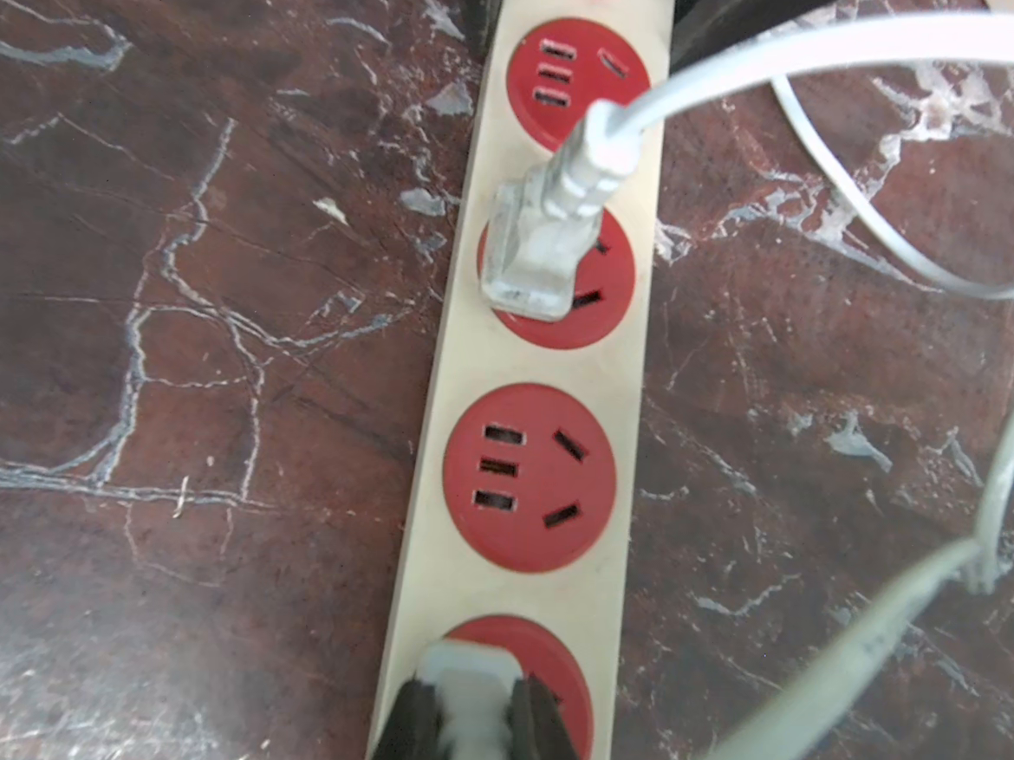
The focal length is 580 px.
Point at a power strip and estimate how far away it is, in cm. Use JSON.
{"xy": [563, 590], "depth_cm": 12.0}
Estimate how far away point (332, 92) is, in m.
0.17
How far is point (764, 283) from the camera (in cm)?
19.3
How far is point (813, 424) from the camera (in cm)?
19.0
